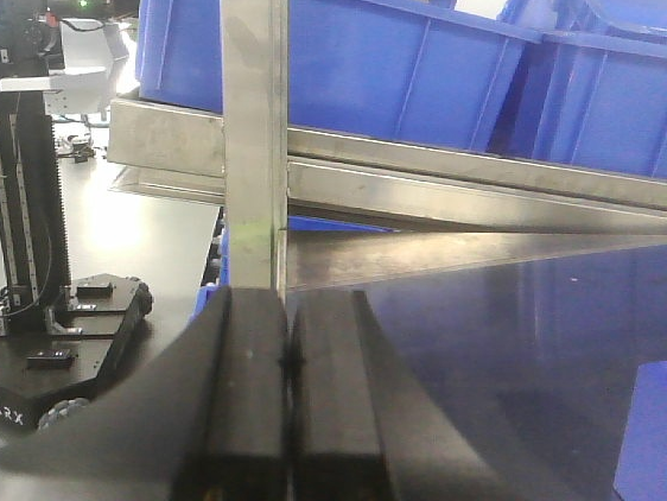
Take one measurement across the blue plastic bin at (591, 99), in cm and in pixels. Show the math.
True size ≈ 14.5 cm
Endpoints: (583, 165), (600, 35)
Apparent size = √((600 − 583)² + (165 − 35)²) = 131 px
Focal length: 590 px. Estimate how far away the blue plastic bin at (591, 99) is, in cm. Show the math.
Depth = focal length × true size ÷ apparent size = 590 × 14.5 ÷ 131 = 65.3 cm
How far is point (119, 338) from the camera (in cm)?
141.7
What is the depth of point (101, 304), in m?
1.511
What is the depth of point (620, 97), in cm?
65.7
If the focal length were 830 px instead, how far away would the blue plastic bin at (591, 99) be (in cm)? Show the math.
Depth = focal length × true size ÷ apparent size = 830 × 14.5 ÷ 131 = 91.9 cm
